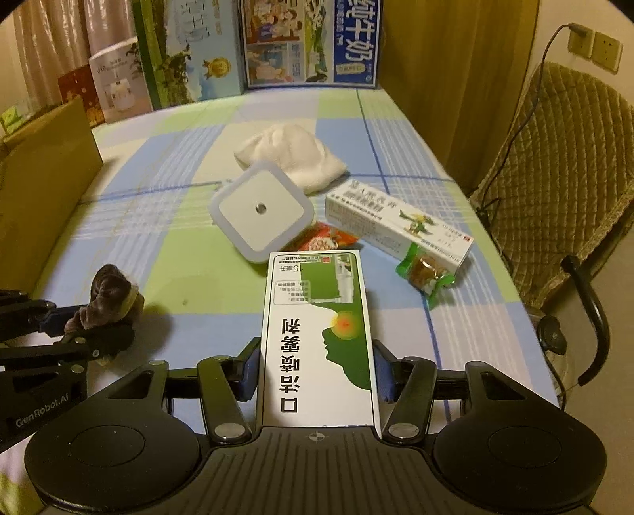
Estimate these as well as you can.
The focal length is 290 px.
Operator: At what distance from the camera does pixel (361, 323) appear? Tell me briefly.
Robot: Along the camera's viewing axis, pixel (361, 323) is 0.135 meters out.
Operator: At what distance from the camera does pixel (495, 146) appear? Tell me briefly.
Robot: Along the camera's viewing axis, pixel (495, 146) is 0.761 meters out.
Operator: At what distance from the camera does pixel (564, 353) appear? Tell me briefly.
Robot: Along the camera's viewing axis, pixel (564, 353) is 0.277 meters out.
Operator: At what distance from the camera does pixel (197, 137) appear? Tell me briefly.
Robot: Along the camera's viewing axis, pixel (197, 137) is 0.401 meters out.
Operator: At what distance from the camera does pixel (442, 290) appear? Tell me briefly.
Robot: Along the camera's viewing axis, pixel (442, 290) is 0.217 meters out.
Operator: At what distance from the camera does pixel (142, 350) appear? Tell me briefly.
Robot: Along the camera's viewing axis, pixel (142, 350) is 0.185 meters out.
